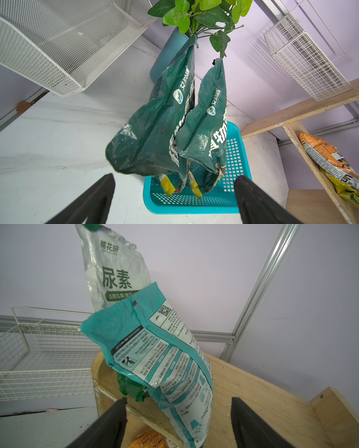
<question>From the wrist camera view, how far is the taller pale bag at pixel (116,278) from the fingertips?</question>
<answer>15.3 centimeters, roughly.</answer>
<question>The teal-and-white fertilizer bag at pixel (165,359) closer than 10 centimeters to the fingertips?</question>
<answer>yes</answer>
